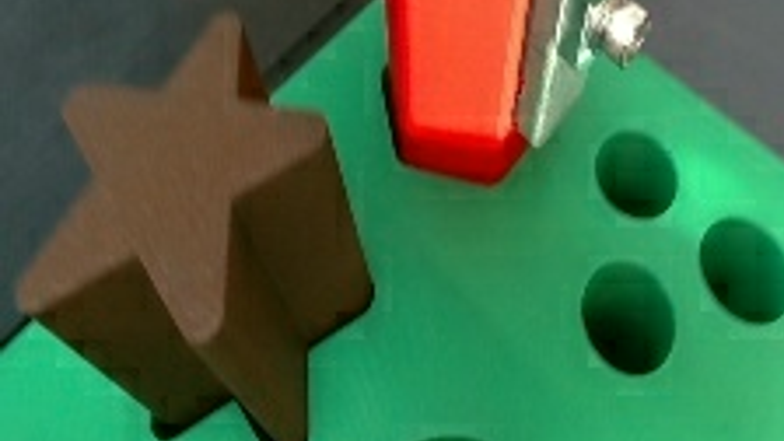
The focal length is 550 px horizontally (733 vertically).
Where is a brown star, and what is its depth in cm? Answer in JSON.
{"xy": [197, 225], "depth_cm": 9.6}
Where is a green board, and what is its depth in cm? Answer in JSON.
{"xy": [698, 134], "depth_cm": 15.6}
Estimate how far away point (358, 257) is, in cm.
12.7
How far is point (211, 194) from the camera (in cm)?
9.8
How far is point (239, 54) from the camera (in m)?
0.11
